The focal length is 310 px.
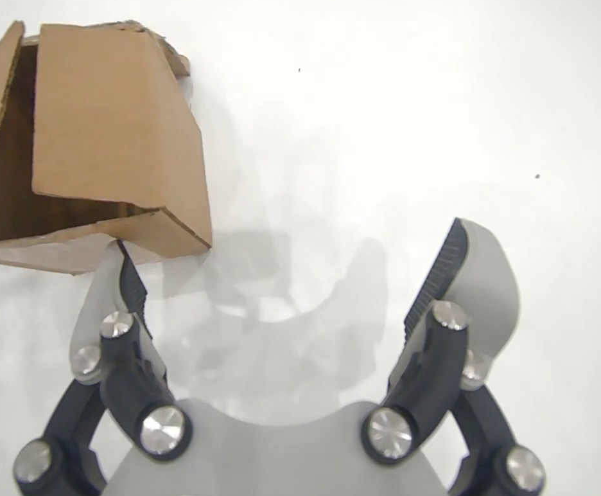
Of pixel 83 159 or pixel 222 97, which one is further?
pixel 222 97

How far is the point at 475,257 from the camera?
0.279 feet

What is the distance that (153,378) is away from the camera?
73mm

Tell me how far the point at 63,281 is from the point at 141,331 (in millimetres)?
122

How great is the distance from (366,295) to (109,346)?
0.455ft

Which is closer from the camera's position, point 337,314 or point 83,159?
point 83,159

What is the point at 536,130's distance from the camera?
8.43 inches

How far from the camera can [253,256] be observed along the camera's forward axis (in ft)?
0.581

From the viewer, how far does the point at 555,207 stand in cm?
20.5

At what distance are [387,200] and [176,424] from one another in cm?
16.9

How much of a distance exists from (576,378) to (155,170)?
0.812ft

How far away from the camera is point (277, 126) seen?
0.193 metres

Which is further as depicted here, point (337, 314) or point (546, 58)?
point (546, 58)

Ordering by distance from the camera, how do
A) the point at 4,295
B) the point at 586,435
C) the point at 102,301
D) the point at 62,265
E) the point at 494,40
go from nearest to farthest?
1. the point at 102,301
2. the point at 62,265
3. the point at 4,295
4. the point at 586,435
5. the point at 494,40

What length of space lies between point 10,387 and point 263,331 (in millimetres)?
143

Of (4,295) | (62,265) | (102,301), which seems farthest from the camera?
(4,295)

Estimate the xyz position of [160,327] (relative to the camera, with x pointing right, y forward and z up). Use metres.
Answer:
(-0.075, 0.165, -0.044)

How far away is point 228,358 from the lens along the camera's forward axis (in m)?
0.167

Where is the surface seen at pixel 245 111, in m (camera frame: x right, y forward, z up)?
(-0.033, 0.192, 0.089)

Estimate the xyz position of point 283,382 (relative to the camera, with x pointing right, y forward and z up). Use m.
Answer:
(-0.008, 0.169, -0.071)

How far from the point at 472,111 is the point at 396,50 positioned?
6.8cm

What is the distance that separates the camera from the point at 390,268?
185mm

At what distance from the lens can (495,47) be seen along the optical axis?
22.2cm
